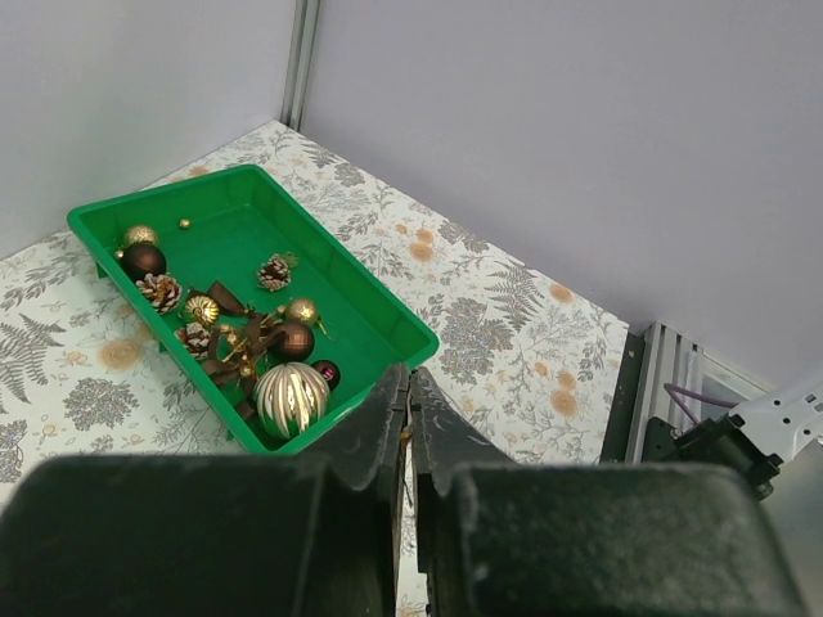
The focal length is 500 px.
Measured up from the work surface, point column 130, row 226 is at 2.8 cm.
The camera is 49.1 cm above the work surface.
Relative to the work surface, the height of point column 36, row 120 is 14.3 cm.
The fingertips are 37.2 cm off the work surface.
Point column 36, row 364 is 0.0 cm above the work surface.
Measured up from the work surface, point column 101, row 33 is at 21.2 cm.
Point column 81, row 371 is 0.0 cm above the work surface.
